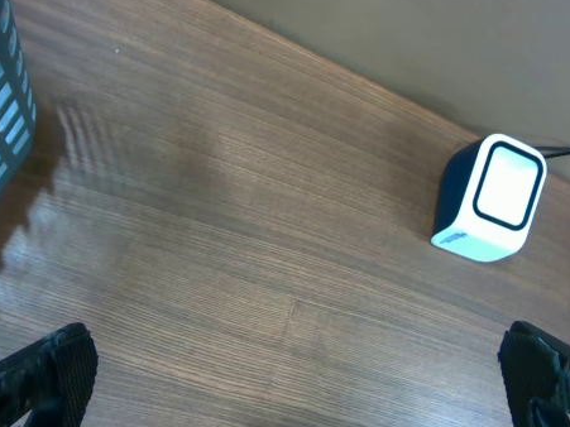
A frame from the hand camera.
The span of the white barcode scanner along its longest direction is 14.1 cm.
